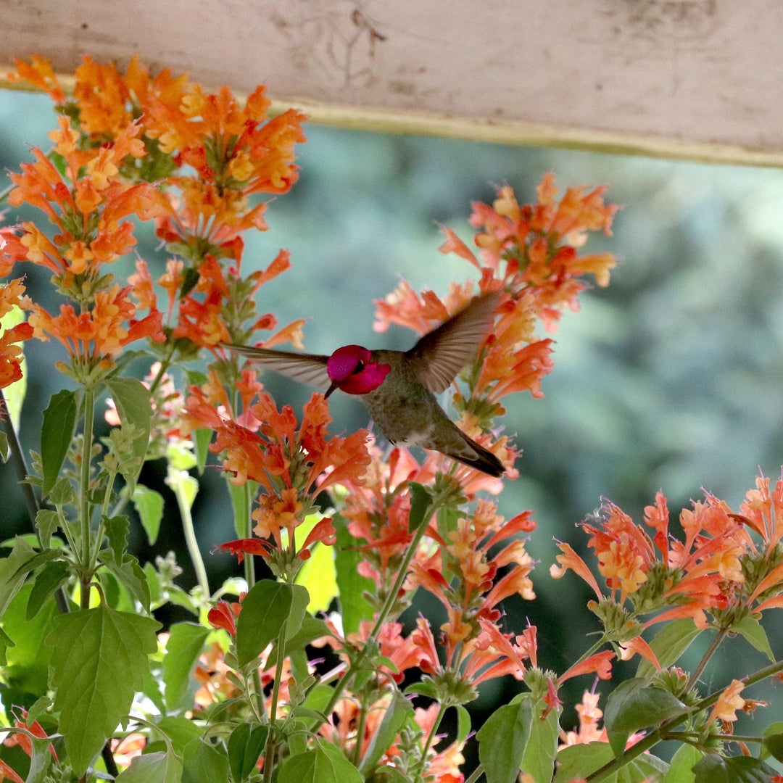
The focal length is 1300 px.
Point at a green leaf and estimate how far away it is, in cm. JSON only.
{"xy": [97, 675], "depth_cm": 45.8}
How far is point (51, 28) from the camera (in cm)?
61.4
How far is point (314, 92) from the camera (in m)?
0.649
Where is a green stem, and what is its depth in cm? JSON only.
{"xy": [382, 613], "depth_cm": 52.4}
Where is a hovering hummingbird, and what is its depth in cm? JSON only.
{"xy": [403, 382], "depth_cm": 55.9}
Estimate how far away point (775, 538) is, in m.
0.487
